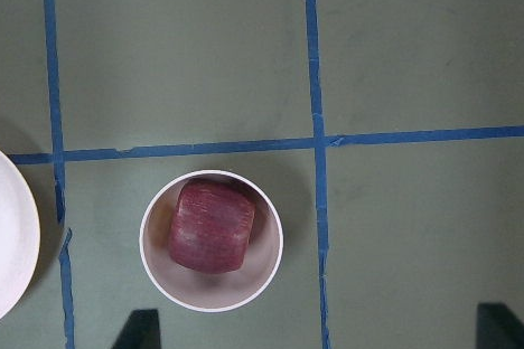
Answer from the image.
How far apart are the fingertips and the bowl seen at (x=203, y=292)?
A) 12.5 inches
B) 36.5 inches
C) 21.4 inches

A) 12.5 inches

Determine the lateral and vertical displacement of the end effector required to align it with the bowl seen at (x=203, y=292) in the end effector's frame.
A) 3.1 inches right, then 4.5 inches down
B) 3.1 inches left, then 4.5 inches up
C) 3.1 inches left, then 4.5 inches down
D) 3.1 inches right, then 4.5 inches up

C) 3.1 inches left, then 4.5 inches down

